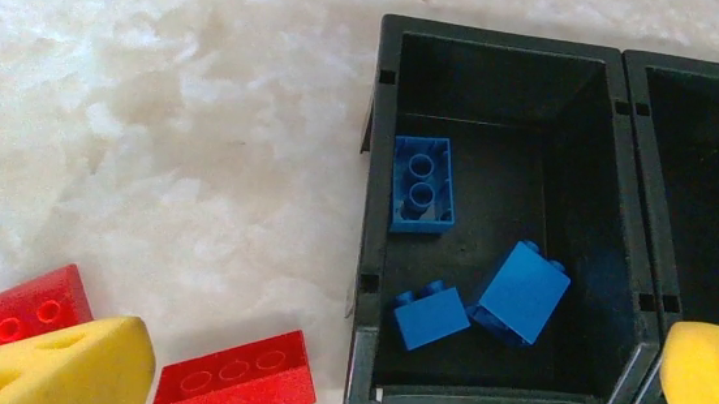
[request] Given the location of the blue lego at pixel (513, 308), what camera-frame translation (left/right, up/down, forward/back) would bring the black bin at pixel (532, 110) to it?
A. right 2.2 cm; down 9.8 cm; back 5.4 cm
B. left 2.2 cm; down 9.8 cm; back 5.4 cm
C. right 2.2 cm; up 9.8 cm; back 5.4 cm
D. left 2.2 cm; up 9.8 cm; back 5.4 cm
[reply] B
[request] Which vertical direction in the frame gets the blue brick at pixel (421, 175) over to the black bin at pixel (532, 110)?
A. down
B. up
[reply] B
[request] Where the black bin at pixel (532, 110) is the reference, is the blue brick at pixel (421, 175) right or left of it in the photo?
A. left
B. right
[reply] A
